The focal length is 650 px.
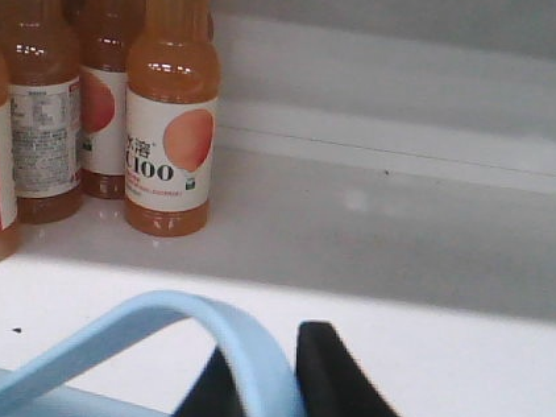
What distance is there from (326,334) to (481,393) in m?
0.317

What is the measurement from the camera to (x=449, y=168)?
0.632 metres

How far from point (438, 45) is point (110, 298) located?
0.355 m

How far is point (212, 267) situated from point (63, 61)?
0.166 m

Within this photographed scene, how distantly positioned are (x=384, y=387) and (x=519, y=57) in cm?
34.1

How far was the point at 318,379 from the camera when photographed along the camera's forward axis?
3.65 inches

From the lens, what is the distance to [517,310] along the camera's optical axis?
47.0cm

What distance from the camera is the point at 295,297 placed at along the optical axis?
43.9cm

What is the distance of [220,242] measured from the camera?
0.479 meters

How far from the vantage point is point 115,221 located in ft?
1.569

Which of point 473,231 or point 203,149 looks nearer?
point 203,149

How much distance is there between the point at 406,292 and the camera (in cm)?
46.7

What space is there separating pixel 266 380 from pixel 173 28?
0.347 metres

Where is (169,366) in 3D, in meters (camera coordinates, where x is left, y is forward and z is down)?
(0.061, 0.366, 0.088)

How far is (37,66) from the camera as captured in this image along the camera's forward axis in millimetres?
405

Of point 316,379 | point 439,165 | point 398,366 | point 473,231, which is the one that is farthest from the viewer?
point 439,165

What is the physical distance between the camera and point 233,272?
452 mm

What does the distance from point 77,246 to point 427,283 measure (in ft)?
0.825

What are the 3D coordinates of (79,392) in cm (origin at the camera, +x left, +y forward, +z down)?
(4.7, 15.6, 4.4)

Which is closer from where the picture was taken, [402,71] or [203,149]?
[203,149]

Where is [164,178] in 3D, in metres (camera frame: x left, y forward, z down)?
(0.080, 0.455, -0.021)

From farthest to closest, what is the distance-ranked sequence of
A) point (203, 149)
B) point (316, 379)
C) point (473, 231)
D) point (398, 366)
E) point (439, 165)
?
1. point (439, 165)
2. point (473, 231)
3. point (203, 149)
4. point (398, 366)
5. point (316, 379)

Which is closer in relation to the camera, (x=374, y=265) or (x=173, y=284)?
(x=173, y=284)
